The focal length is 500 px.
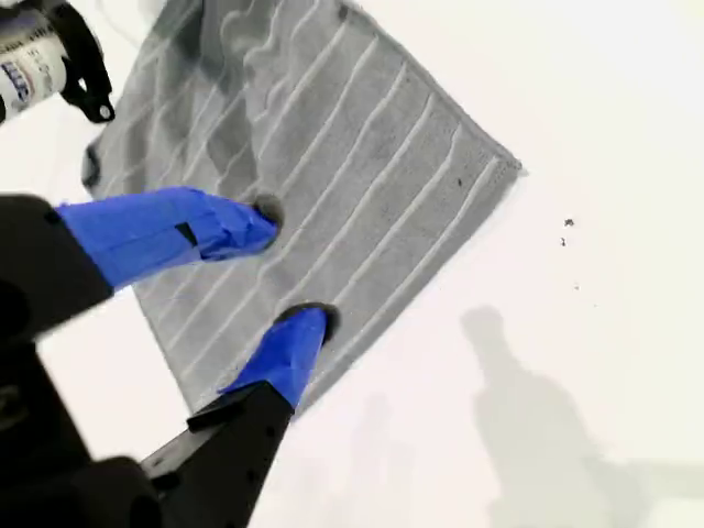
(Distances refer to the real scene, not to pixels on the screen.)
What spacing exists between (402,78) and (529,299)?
0.13m

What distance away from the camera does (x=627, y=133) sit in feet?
0.67

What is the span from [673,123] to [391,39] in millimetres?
143

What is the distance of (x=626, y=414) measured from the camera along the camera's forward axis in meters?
0.21

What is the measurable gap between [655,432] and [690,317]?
49mm

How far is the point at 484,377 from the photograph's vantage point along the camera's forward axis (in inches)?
9.69

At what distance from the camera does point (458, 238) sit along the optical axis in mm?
250

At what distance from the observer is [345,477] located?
29.9 cm

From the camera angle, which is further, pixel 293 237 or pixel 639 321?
pixel 293 237

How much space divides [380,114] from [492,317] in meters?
0.12

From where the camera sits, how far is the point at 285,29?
0.987 ft

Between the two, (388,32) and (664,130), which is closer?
(664,130)

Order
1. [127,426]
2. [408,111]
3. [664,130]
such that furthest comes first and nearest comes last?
[127,426]
[408,111]
[664,130]

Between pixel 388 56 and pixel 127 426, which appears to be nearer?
pixel 388 56

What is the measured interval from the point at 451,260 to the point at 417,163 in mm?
54

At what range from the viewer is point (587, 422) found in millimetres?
218

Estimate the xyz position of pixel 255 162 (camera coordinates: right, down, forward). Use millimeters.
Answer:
(-65, -66, 322)

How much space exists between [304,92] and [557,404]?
0.22 m

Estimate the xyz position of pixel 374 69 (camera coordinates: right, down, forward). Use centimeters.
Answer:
(1.0, -10.6, 27.3)

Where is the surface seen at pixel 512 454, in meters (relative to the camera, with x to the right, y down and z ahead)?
(0.075, 0.092, 0.239)

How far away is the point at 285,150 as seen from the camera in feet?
1.01

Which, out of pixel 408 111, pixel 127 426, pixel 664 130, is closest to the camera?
pixel 664 130

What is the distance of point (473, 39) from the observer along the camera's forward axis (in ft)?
0.80
